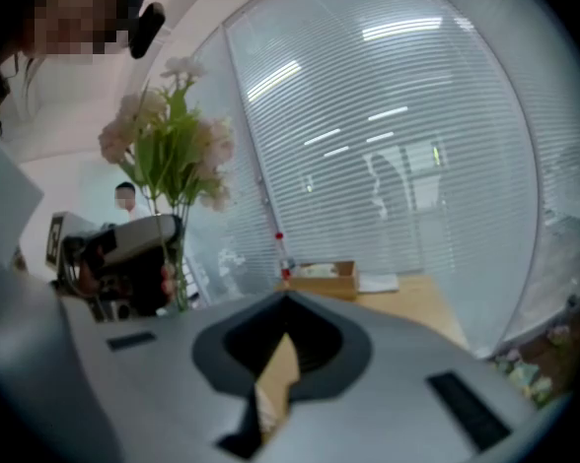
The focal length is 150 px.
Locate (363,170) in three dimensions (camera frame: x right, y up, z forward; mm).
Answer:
(239, 193, 433)

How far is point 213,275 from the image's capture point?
1.074m

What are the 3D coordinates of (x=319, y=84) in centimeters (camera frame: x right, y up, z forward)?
(11.2, 52.7, 39.0)

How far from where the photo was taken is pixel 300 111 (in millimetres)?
458

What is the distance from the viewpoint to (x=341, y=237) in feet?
1.745

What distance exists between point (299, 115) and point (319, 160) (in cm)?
19.3

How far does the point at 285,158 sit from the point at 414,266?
62.0 centimetres

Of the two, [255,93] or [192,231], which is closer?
[255,93]

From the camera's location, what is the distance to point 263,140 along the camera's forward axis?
0.561 m

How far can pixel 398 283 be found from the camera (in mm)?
416

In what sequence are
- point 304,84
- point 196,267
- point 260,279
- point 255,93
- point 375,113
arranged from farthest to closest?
point 196,267, point 260,279, point 255,93, point 304,84, point 375,113

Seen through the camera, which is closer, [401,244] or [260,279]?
[401,244]

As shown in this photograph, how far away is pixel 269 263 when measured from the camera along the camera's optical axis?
0.747 m

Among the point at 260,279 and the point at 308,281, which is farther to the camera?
the point at 260,279

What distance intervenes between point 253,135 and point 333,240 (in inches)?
22.09

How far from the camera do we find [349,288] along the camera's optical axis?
16.50 inches

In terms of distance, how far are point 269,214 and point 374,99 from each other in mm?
572

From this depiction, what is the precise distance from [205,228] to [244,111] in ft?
2.486

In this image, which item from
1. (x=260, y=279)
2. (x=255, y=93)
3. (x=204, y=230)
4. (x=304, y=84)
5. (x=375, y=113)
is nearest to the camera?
(x=375, y=113)

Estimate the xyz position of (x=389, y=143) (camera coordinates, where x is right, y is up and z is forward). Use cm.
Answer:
(30.9, 26.6, 36.8)

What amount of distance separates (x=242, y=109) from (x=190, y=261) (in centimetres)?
128.6

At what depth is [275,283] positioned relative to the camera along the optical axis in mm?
763

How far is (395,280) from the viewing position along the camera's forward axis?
43.1 cm
